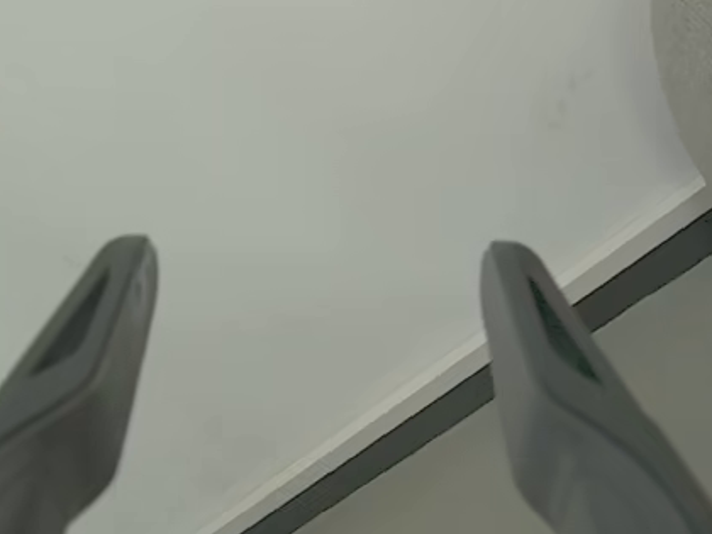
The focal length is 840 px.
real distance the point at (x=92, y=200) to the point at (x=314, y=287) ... 20 centimetres
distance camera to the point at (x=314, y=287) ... 70 centimetres
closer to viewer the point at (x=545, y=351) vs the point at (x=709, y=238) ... the point at (x=545, y=351)
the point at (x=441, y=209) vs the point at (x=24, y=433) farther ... the point at (x=441, y=209)
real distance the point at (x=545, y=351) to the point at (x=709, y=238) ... 66 centimetres
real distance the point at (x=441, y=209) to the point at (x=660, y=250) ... 19 centimetres
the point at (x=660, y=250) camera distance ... 70 centimetres
